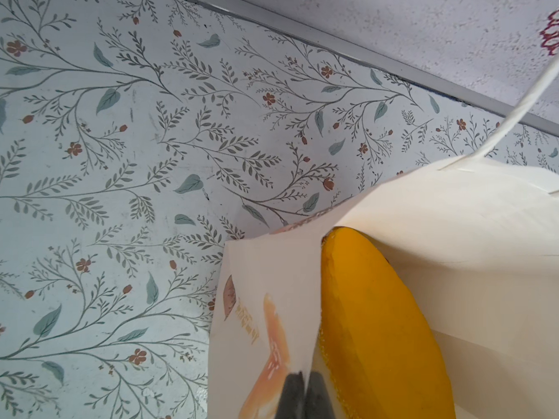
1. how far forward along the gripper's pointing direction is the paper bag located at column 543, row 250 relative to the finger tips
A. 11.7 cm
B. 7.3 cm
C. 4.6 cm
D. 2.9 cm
B
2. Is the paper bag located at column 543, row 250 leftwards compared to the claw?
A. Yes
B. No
B
